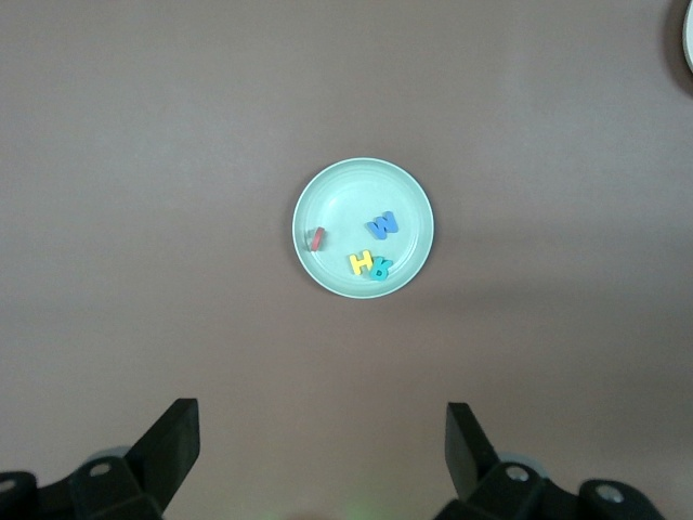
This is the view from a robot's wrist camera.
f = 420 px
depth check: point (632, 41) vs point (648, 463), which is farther point (648, 463)
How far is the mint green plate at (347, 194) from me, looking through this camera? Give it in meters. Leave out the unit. 0.605
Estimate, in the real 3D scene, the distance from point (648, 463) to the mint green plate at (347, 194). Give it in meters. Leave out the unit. 0.669
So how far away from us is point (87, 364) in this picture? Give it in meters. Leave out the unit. 0.646
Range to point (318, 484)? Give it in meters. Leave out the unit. 0.690
